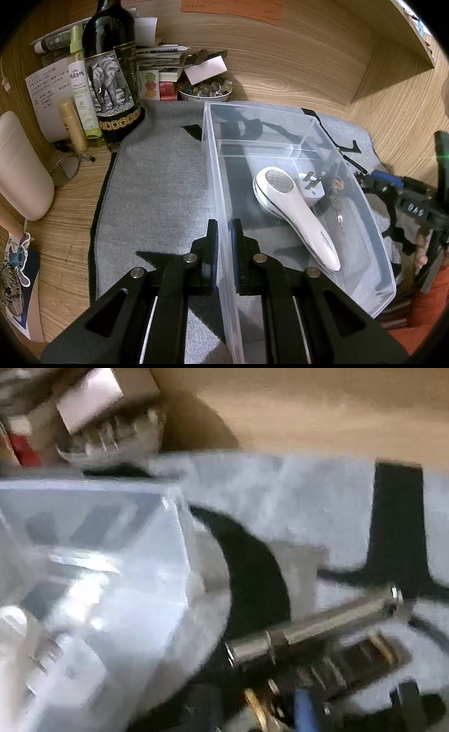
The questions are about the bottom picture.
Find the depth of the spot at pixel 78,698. 0.159 metres.
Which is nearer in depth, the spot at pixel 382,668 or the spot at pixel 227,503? The spot at pixel 382,668.
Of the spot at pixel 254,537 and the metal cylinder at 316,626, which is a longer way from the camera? The spot at pixel 254,537.
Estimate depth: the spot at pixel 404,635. 0.203 metres.
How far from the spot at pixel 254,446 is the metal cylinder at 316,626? 0.245 metres.
